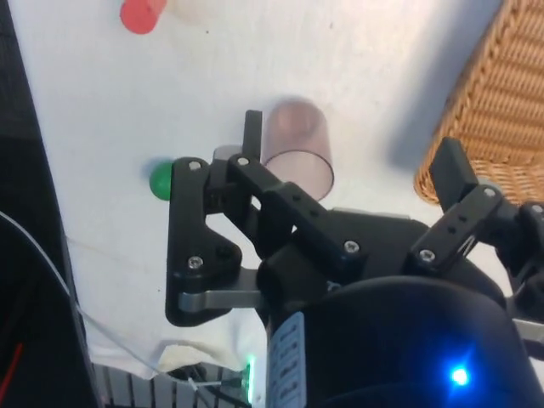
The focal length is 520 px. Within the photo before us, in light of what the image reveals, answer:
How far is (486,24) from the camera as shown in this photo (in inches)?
18.45

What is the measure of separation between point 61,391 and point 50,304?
0.648 feet

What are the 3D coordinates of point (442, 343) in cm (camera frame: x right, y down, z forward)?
(3.4, 2.7, 10.6)

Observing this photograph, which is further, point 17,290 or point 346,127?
point 17,290

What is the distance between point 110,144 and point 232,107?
0.147 metres

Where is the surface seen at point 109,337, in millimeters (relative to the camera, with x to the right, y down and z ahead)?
(-269, 204, 851)

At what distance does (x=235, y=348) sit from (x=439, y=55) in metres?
0.564

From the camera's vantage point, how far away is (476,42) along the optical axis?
48.0 cm

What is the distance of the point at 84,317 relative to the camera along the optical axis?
32.01 inches

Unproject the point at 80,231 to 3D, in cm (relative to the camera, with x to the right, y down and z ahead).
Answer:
(-25.2, 2.4, 67.7)

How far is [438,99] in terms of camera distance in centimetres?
52.3

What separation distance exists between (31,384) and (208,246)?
105.7 centimetres

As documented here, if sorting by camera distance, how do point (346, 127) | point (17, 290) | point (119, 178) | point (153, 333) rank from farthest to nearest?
point (17, 290)
point (153, 333)
point (119, 178)
point (346, 127)

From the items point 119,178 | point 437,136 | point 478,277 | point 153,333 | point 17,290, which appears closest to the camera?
point 478,277

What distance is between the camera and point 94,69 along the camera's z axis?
512mm

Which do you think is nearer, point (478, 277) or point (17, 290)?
point (478, 277)

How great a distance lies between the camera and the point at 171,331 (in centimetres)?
83.2

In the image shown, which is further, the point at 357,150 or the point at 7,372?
the point at 7,372

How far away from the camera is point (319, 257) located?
14.1cm

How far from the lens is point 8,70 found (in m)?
1.299

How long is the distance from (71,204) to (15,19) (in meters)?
0.236

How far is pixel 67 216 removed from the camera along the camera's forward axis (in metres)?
0.657

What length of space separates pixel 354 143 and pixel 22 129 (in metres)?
1.148
